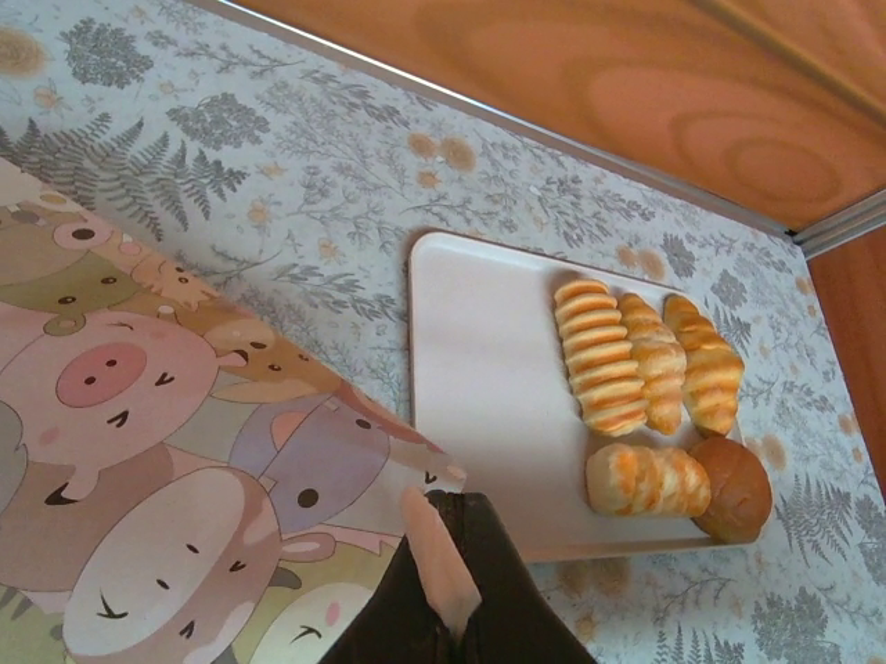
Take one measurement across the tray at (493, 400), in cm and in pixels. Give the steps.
Physical size ≈ 27.2 cm
Edge pixels: (548, 257), (574, 558)
Apparent size = sqrt((574 - 548)^2 + (558 - 257)^2) = 302 px
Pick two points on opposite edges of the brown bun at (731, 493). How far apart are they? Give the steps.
Physical size ≈ 9.3 cm
Edge pixels: (728, 439), (735, 543)
Apparent size = sqrt((735 - 728)^2 + (543 - 439)^2) = 104 px
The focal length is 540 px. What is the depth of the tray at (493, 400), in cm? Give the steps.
Depth = focal length * physical size / apparent size = 540 * 27.2 / 302 = 48.6 cm
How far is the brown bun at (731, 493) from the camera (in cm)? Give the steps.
Depth = focal length * physical size / apparent size = 540 * 9.3 / 104 = 48.3 cm
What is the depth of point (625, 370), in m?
0.471
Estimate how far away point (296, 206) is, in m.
0.428
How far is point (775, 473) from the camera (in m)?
0.590
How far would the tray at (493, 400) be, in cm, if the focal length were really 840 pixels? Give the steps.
Depth = focal length * physical size / apparent size = 840 * 27.2 / 302 = 75.7 cm
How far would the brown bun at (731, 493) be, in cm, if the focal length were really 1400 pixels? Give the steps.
Depth = focal length * physical size / apparent size = 1400 * 9.3 / 104 = 125.2 cm
